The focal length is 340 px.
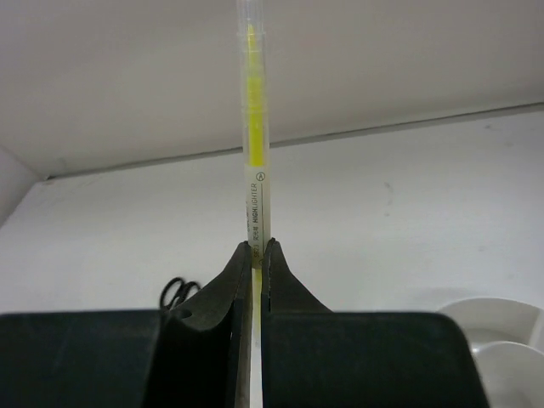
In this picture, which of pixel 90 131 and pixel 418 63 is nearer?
pixel 418 63

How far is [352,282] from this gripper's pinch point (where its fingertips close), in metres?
0.29

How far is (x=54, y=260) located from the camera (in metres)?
0.62

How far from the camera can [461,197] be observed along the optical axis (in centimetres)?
43.8

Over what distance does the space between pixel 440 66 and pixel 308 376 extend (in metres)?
0.56

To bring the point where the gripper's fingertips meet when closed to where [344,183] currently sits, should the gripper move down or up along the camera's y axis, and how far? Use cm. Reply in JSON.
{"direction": "up", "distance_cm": 5.5}

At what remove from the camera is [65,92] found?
2.060ft

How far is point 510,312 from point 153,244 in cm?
49.3

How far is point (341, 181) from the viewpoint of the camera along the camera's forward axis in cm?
52.2

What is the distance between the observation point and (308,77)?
0.53 m

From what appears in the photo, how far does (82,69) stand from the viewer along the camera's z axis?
0.58m

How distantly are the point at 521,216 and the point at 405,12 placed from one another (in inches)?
11.68

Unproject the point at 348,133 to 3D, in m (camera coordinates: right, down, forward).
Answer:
(0.133, -0.130, 0.595)

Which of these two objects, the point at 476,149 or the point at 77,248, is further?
the point at 77,248

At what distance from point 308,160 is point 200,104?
0.726ft

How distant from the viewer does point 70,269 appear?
0.59 m

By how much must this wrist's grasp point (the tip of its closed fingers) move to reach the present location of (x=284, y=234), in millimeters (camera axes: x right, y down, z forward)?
(21, 22, 343)

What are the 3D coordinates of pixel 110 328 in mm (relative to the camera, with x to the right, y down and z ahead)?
(-16, 12, 32)

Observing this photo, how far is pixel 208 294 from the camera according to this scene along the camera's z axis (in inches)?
3.45

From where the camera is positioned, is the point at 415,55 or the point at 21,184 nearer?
the point at 415,55

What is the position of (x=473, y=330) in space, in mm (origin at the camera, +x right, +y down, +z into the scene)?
(171, 106, 284)

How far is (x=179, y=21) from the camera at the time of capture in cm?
48.8

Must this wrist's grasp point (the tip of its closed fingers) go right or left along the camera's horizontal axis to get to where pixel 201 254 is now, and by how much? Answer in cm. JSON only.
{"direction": "left", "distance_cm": 10.7}

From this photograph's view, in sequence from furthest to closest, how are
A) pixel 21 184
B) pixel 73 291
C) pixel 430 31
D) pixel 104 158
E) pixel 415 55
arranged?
pixel 21 184, pixel 104 158, pixel 73 291, pixel 415 55, pixel 430 31

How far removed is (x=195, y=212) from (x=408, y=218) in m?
0.34

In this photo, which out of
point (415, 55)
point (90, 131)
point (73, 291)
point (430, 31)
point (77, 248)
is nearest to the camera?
point (430, 31)

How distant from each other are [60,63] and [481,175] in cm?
69.5
